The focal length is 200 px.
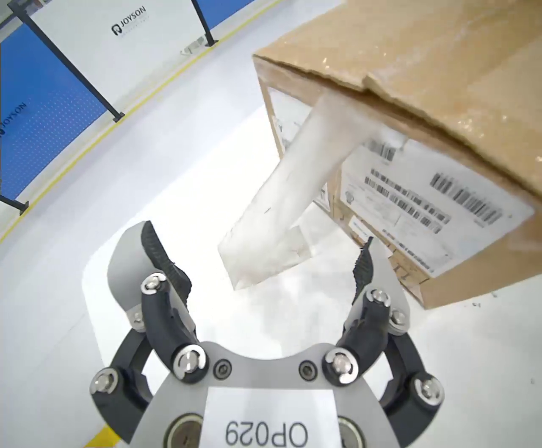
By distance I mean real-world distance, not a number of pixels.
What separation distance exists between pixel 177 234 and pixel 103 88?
2646 millimetres

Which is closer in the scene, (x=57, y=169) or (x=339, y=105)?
(x=339, y=105)

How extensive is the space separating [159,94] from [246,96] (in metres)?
1.161

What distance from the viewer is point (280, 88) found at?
0.173 m

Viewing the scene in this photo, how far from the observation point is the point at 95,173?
5.848 feet

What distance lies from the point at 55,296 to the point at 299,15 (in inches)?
131.52

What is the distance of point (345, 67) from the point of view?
12.7 centimetres

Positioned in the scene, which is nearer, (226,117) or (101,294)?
(101,294)

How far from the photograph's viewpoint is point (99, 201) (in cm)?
155.3

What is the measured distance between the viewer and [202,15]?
2089mm

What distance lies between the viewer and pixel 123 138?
1.916m

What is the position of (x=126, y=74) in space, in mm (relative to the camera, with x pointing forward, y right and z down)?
(2009, -1434, -1624)

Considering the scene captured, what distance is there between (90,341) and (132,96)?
95.33 inches

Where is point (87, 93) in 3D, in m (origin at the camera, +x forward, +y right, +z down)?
(1.884, -1.759, -1.355)

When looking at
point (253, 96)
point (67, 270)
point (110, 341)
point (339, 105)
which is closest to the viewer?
point (339, 105)

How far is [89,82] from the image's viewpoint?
1.853m

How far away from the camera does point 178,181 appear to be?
1.234 feet
